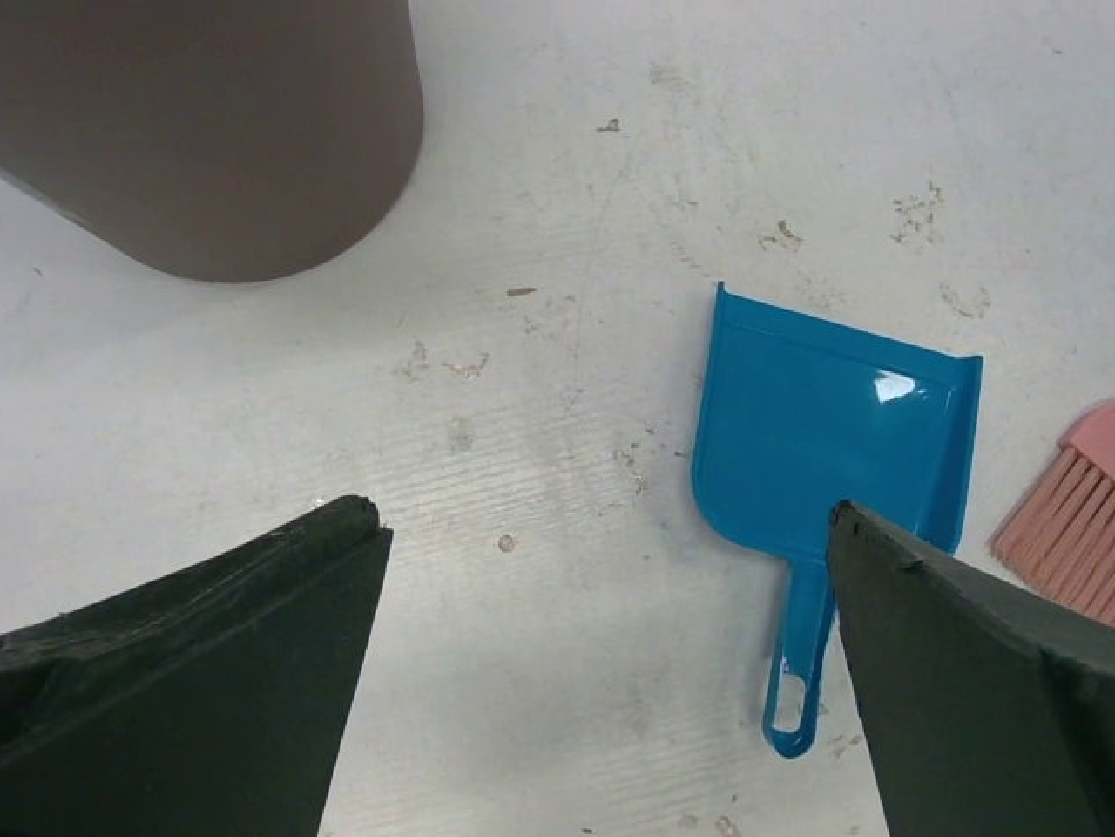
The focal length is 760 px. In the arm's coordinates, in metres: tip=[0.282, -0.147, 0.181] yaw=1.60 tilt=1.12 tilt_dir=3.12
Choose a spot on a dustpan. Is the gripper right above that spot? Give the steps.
Dustpan: at (838, 414)
Spot straight below the gripper: (570, 560)
Gap right in the picture ≈ 0.118 m
Gap up in the picture ≈ 0.066 m
Picture right, in the arm's axes = (cos(yaw), sin(yaw)) = (cos(1.60), sin(1.60)) = (-0.029, 1.000)
Picture up, in the arm's axes = (-sin(yaw), cos(yaw)) = (-1.000, -0.029)
Move = gap right * picture right + gap up * picture up = 0.118 * (-0.029, 1.000) + 0.066 * (-1.000, -0.029) = (-0.069, 0.116) m
Target = tip + move = (0.282, -0.147) + (-0.069, 0.116) = (0.213, -0.031) m
Distance to move = sqrt((-0.069)^2 + 0.116^2) = 0.135 m
Lined up (within 0.02 m)? 0.135 >= 0.02, so no
